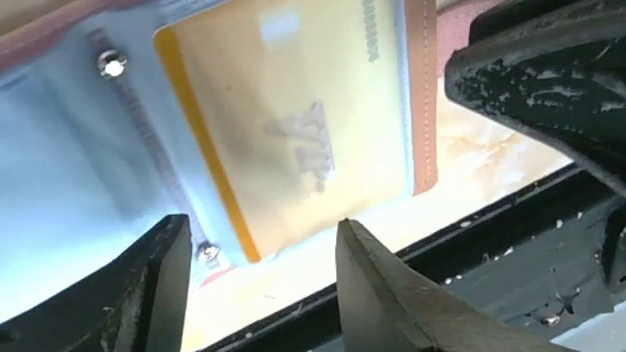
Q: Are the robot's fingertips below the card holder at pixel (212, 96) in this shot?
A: Yes.
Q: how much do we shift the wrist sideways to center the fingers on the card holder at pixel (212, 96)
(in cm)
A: About 1.1 cm left, I think.
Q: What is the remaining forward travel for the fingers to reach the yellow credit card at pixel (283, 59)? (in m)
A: About 0.023 m, forward only.
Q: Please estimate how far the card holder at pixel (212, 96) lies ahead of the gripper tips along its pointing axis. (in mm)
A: About 16 mm, forward only.
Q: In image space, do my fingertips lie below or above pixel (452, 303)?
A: In the picture, the fingertips are above pixel (452, 303).
